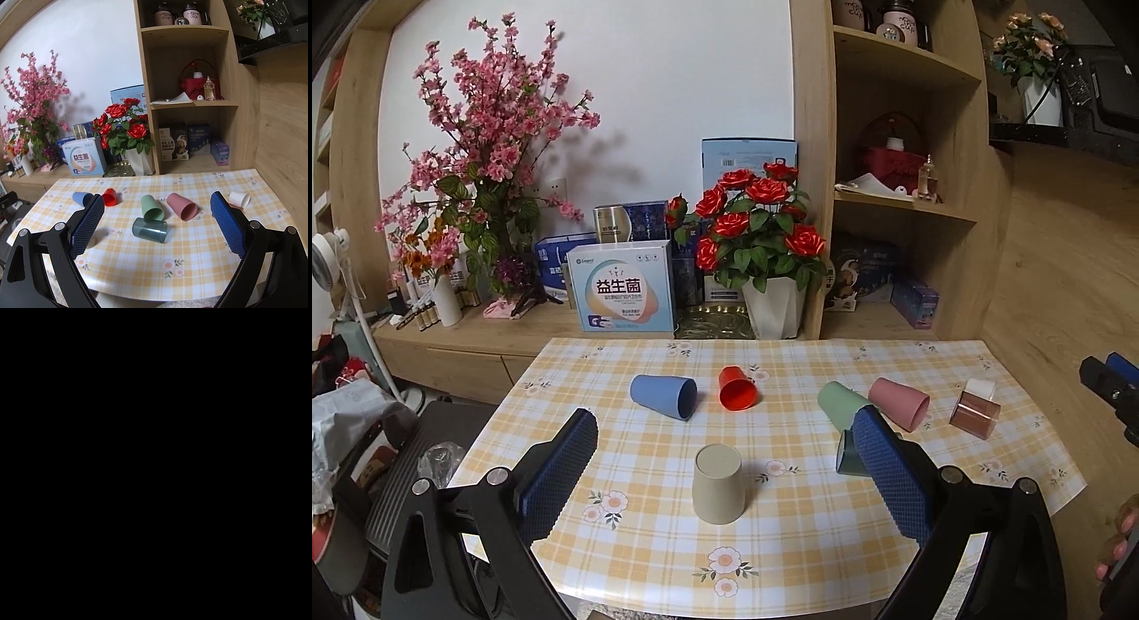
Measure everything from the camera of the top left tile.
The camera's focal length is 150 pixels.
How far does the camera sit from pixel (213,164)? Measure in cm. About 84.1 cm
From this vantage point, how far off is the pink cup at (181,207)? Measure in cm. About 44.9 cm
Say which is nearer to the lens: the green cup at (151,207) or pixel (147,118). The green cup at (151,207)
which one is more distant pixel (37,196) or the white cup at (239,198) Pixel (37,196)
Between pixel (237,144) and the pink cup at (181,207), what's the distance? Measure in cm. About 45.1 cm
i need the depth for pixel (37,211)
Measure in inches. About 21.5 in
